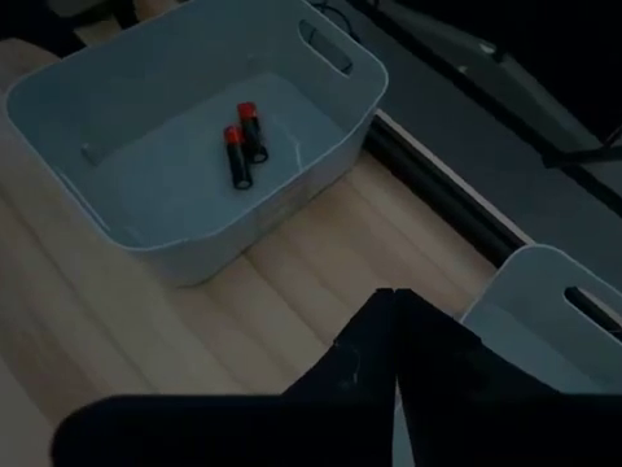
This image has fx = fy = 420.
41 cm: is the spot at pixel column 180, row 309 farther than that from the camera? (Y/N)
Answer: N
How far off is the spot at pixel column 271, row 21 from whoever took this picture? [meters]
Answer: about 0.325 m
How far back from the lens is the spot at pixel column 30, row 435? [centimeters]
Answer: about 24.5 cm
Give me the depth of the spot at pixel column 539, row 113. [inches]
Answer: about 58.7 in
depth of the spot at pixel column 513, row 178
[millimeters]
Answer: about 1367 mm
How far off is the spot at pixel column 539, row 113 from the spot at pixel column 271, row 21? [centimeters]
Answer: about 149.7 cm
